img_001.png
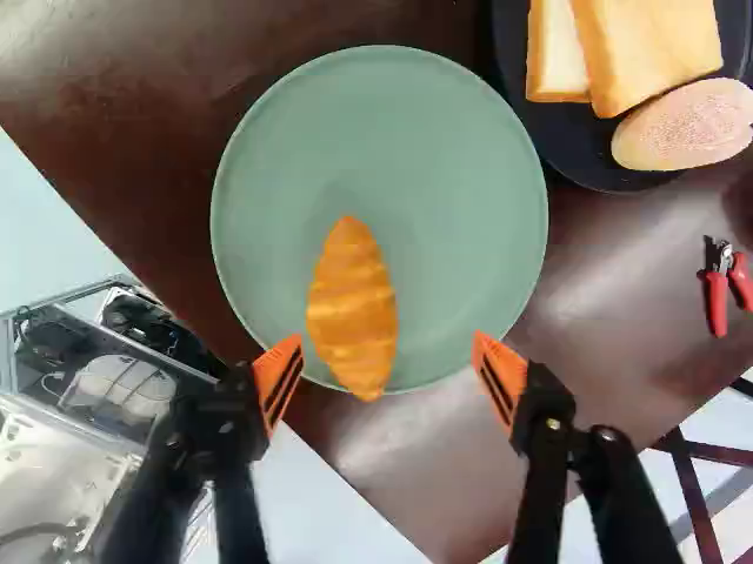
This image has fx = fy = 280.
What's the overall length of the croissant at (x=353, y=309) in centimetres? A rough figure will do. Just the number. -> 13
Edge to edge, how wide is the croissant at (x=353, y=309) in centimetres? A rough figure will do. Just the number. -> 6
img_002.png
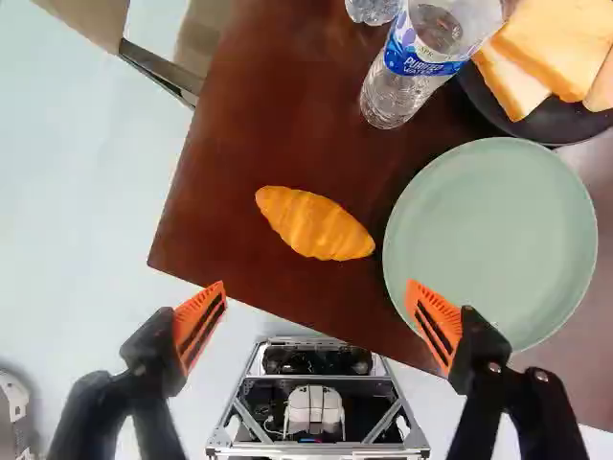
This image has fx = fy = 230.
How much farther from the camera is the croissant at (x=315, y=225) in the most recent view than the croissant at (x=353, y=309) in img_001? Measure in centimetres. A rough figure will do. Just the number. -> 4
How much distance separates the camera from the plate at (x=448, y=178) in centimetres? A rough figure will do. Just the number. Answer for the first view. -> 22
